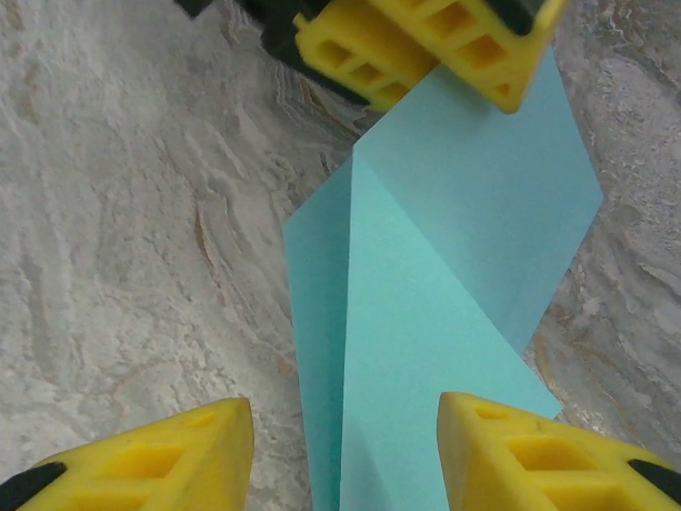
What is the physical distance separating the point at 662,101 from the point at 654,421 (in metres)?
0.166

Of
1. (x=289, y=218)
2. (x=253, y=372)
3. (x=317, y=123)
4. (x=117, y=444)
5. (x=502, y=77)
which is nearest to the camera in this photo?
(x=117, y=444)

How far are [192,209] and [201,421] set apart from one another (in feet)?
0.330

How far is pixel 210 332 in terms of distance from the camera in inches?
5.72

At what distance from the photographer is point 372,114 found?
0.194m

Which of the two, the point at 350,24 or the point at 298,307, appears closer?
the point at 350,24

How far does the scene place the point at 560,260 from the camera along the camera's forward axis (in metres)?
0.170

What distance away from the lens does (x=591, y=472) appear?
0.198ft

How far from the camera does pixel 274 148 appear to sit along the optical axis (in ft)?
0.591

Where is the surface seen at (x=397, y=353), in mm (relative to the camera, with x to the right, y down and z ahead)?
(15, 27, 118)

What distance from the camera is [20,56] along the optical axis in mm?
185

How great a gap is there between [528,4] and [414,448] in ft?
0.360

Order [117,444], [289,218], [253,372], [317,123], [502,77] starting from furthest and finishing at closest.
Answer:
[317,123]
[289,218]
[253,372]
[502,77]
[117,444]

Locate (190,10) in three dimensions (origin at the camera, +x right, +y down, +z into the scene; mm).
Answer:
(-41, -66, 116)

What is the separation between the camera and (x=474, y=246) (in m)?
0.139

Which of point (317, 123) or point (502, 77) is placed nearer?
point (502, 77)

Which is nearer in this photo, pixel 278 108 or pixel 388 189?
pixel 388 189

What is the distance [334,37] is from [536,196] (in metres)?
0.094

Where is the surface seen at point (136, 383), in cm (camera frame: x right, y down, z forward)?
(-6.4, 4.0, 13.6)

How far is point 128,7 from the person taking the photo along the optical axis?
0.671ft

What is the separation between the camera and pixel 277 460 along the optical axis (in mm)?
132

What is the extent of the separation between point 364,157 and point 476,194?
4.5 centimetres

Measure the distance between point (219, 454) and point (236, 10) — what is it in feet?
0.692
